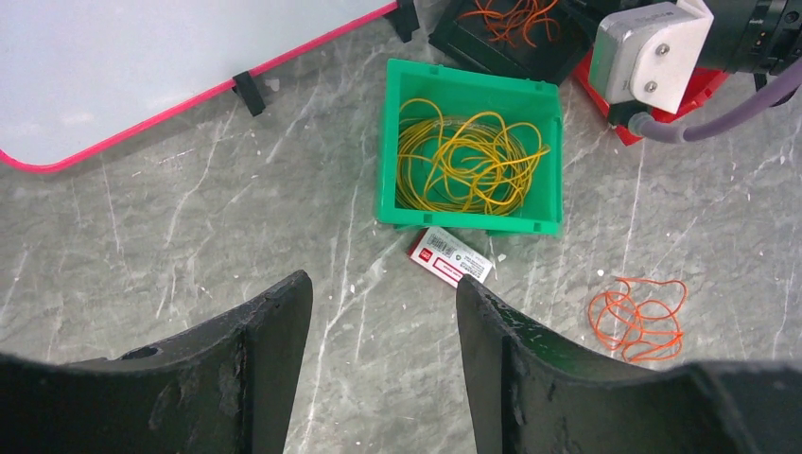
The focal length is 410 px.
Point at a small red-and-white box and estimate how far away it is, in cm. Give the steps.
Position in the image: (441, 253)
Edges: (417, 238), (483, 280)
Size in pixels = sqrt((483 - 417)^2 + (280 - 238)^2) = 78 px
Real size: about 7.1 cm
Distance from the camera = focal length * real size / size in pixels = 410 * 7.1 / 78 = 37.3 cm
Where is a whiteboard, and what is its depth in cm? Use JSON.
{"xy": [110, 63], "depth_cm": 27.9}
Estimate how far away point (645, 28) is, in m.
0.199
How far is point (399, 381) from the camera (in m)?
0.358
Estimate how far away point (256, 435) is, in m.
0.093
